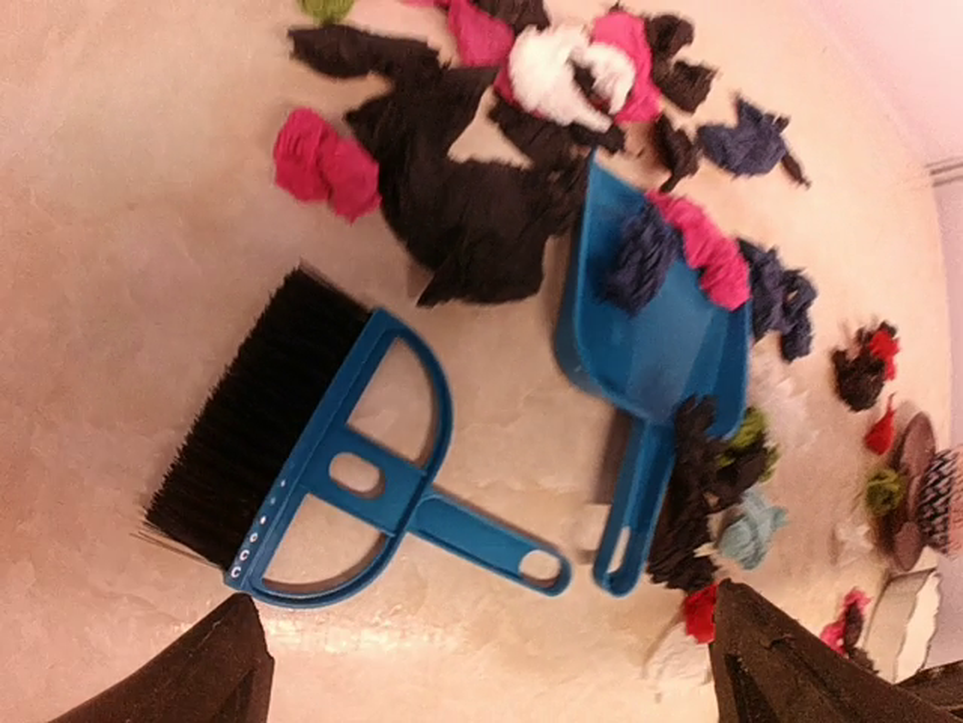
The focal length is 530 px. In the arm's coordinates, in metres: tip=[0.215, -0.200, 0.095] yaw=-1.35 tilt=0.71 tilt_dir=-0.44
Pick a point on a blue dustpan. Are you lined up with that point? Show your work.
Blue dustpan: at (683, 347)
Going straight down, the gripper lands at: (363, 530)
Gap right in the picture ≈ 0.159 m
Gap up in the picture ≈ 0.069 m
Picture right, in the arm's axes = (cos(yaw), sin(yaw)) = (cos(-1.35), sin(-1.35)) = (0.219, -0.976)
Picture up, in the arm's axes = (-sin(yaw), cos(yaw)) = (0.976, 0.219)
Move = gap right · picture right + gap up · picture up = 0.159 · (0.219, -0.976) + 0.069 · (0.976, 0.219) = (0.102, -0.140) m
New position = tip + move = (0.215, -0.200) + (0.102, -0.140) = (0.317, -0.340) m
Distance to move = √(0.102² + (-0.140)²) = 0.173 m
Lined up (within 0.02 m)? 0.173 ≥ 0.02, so no
